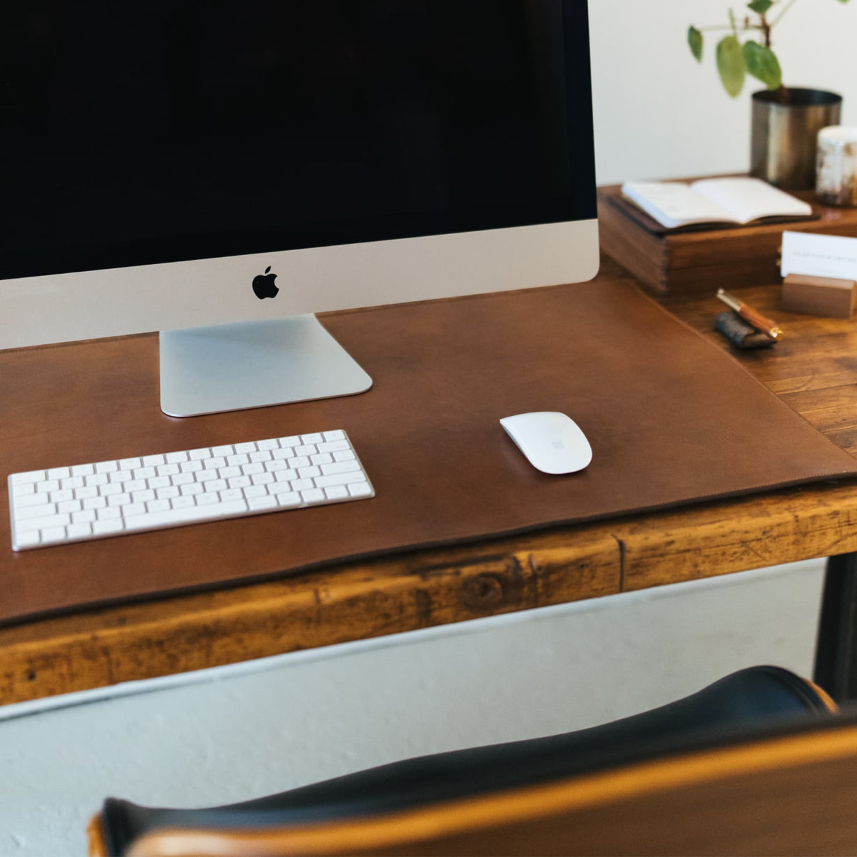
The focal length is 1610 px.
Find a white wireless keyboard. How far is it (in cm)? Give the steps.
Pixel: (182, 489)
Opposite edges: (10, 513), (361, 466)
Apparent size = sqrt((361 - 10)^2 + (513 - 466)^2) = 354 px
Physical size: about 27.3 cm
Distance = focal length * physical size / apparent size = 1610 * 27.3 / 354 = 124.2 cm
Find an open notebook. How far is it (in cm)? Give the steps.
Pixel: (714, 201)
Opposite edges: (624, 196), (807, 203)
Apparent size = sqrt((807 - 624)^2 + (203 - 196)^2) = 183 px
Physical size: about 19.1 cm
Distance = focal length * physical size / apparent size = 1610 * 19.1 / 183 = 168.0 cm
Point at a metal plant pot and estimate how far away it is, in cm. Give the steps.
Pixel: (790, 134)
Opposite edges: (773, 184), (805, 88)
Apparent size = sqrt((805 - 773)^2 + (184 - 88)^2) = 101 px
Physical size: about 10.9 cm
Distance = focal length * physical size / apparent size = 1610 * 10.9 / 101 = 173.8 cm
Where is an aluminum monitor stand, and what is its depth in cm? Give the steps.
Pixel: (253, 366)
Opposite edges: (159, 371), (354, 359)
Apparent size = sqrt((354 - 159)^2 + (371 - 359)^2) = 195 px
Physical size: about 17.3 cm
Distance = focal length * physical size / apparent size = 1610 * 17.3 / 195 = 142.8 cm
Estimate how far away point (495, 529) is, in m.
1.213
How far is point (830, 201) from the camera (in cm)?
170.0
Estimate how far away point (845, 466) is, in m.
1.276
